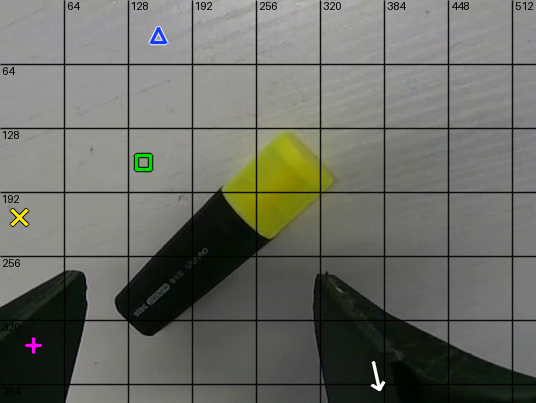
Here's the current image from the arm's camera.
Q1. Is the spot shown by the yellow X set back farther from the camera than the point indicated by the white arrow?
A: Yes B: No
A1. A

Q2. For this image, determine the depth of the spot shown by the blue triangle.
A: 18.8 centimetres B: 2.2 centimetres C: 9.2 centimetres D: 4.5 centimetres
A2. A

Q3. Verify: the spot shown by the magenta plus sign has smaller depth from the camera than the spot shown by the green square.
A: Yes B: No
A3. A

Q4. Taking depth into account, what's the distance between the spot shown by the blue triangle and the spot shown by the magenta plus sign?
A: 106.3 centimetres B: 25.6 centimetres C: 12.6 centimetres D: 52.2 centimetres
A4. C

